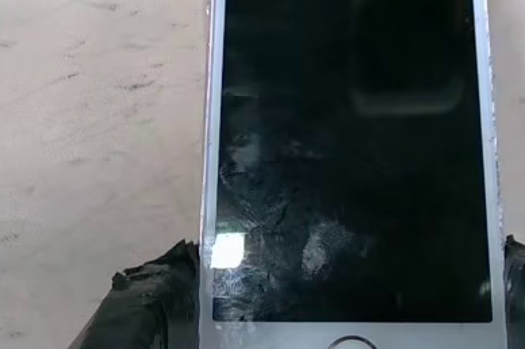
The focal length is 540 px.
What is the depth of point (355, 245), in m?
0.10
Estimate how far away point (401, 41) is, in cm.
10.0
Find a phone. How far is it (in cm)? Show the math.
Location: (351, 279)
Endpoints: (206, 158), (495, 158)
Span in the image = 495 − 206 = 289 px
Real span ≈ 5.3 cm
Distance = focal length × real span ÷ span in the image = 540 × 5.3 ÷ 289 = 9.9 cm
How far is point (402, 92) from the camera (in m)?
0.10
